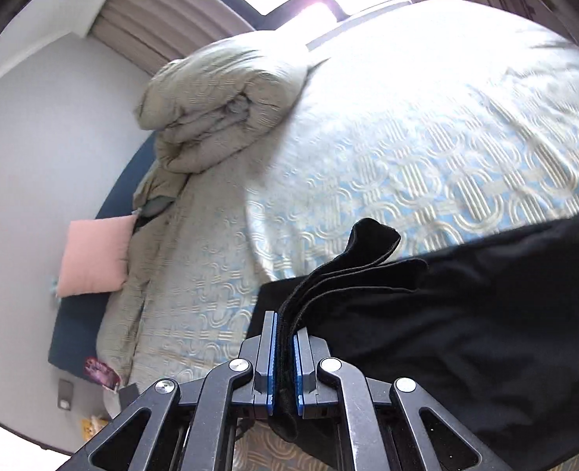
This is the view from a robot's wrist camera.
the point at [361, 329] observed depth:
0.216 m.
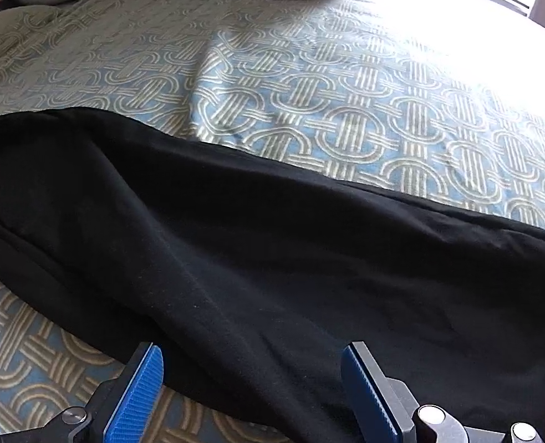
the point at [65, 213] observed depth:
0.228 m.
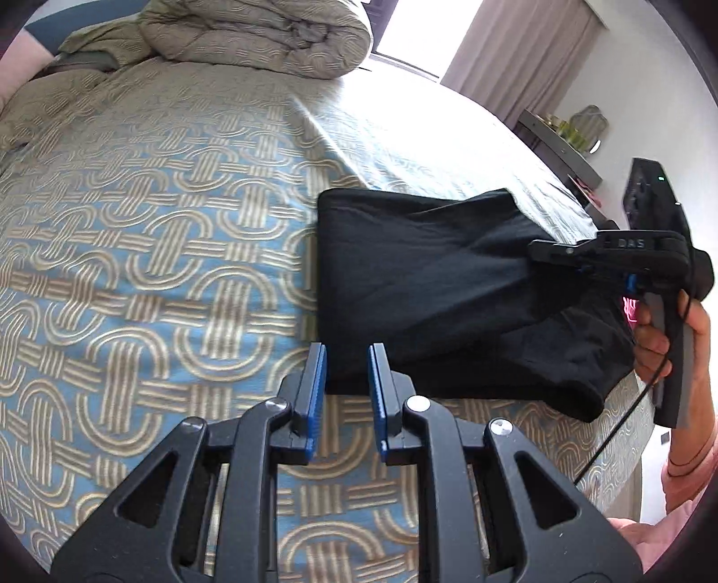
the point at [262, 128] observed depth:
0.334 m.
